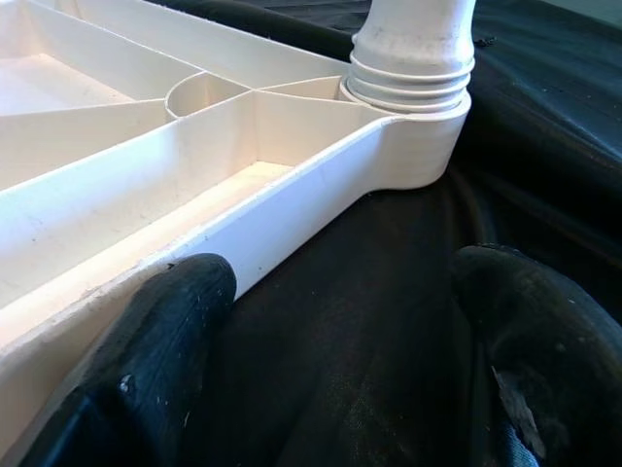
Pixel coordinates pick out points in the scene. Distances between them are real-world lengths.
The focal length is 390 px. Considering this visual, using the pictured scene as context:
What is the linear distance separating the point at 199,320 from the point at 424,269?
0.090m

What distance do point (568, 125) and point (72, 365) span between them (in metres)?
0.185

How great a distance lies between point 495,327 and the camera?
0.258ft

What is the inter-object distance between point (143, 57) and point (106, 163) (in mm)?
109

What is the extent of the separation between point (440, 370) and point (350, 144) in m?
0.073

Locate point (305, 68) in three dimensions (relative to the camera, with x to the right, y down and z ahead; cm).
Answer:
(-0.2, -7.9, 19.4)

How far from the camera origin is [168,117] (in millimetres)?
155

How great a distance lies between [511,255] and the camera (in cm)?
8.1

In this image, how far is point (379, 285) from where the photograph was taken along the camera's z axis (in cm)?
13.3

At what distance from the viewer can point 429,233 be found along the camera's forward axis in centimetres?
15.6

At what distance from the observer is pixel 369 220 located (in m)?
0.159

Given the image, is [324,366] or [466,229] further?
[466,229]

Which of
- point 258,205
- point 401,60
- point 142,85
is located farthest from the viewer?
point 142,85

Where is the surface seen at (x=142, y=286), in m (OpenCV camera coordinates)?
(-0.033, 0.011, 0.077)

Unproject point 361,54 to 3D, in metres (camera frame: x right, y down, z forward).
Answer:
(0.020, -0.068, 0.155)

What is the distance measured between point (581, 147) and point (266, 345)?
0.137m

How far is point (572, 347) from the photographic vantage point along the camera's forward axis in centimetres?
6.2

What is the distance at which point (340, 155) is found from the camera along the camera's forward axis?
0.413 ft

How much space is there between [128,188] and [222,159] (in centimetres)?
4.3

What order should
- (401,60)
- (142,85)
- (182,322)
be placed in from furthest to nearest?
1. (142,85)
2. (401,60)
3. (182,322)

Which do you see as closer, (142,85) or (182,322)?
(182,322)

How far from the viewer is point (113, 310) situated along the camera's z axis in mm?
77

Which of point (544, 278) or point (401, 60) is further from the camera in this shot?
point (401, 60)
